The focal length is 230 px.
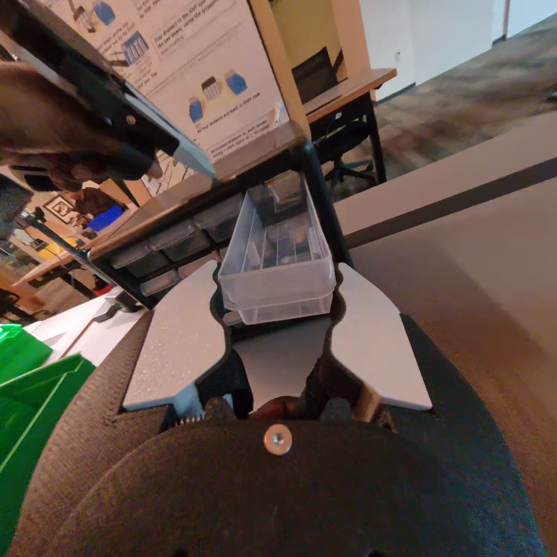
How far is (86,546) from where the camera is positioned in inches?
1.45

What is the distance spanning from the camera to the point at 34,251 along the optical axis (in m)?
4.937

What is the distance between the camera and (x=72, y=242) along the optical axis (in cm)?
225.0

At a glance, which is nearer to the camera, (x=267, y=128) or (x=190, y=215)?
(x=190, y=215)

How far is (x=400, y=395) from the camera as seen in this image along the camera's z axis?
63 millimetres

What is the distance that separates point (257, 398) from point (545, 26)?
17.306 ft

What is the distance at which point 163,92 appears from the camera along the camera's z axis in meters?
0.353

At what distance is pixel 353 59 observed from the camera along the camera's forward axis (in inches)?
160.59

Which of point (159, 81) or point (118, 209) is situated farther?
point (118, 209)

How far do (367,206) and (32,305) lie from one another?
5521 mm

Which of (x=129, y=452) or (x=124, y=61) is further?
(x=124, y=61)

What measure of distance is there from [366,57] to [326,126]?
10.747 ft

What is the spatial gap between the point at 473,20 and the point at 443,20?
15.19 inches

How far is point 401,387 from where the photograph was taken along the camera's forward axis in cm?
6.4

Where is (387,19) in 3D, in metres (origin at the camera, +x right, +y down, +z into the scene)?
(1.455, -3.450, 3.114)

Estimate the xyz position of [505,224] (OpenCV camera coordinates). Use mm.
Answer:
(297, -71, 305)

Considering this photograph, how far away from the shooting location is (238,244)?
156 millimetres
